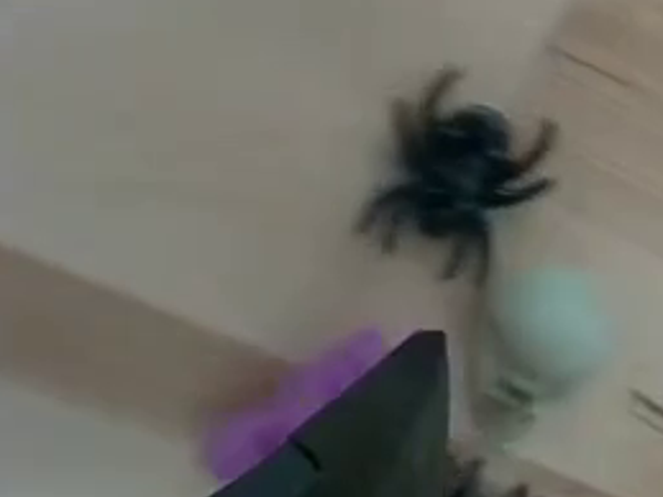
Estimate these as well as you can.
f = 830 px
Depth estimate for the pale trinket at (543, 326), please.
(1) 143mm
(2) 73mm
(1)
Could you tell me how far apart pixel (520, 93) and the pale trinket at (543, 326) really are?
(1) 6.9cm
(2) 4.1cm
(2)
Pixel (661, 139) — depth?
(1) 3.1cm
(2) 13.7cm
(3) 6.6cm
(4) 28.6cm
(2)
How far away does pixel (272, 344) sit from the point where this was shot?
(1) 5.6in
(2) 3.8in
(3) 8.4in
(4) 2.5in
(1)
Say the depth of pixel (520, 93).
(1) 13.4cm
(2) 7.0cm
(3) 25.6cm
(1)
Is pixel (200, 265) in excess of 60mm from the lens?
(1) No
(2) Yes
(2)
